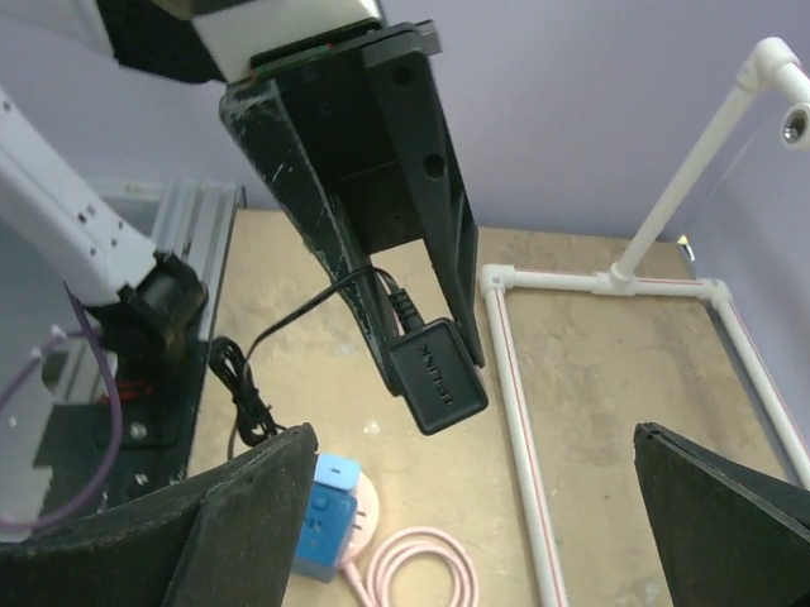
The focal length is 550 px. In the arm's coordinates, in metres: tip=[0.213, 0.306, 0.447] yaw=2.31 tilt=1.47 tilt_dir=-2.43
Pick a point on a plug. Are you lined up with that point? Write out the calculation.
Plug: at (439, 376)
Where the gripper would land if lowered vertically: below the picture
Error right in the picture ≈ -0.005 m
Error up in the picture ≈ 0.025 m
Picture right, in the arm's axes = (cos(yaw), sin(yaw)) = (cos(2.31), sin(2.31)) = (-0.674, 0.739)
Picture up, in the arm's axes = (-sin(yaw), cos(yaw)) = (-0.739, -0.674)
Move = error right * picture right + error up * picture up = -0.005 * (-0.674, 0.739) + 0.025 * (-0.739, -0.674) = (-0.015, -0.021) m
Goal = tip + move = (0.213, 0.306) + (-0.015, -0.021) = (0.198, 0.285) m
Distance to move = sqrt((-0.015)^2 + (-0.021)^2) = 0.026 m
Lined up (within 0.02 m)? 0.026 >= 0.02, so no
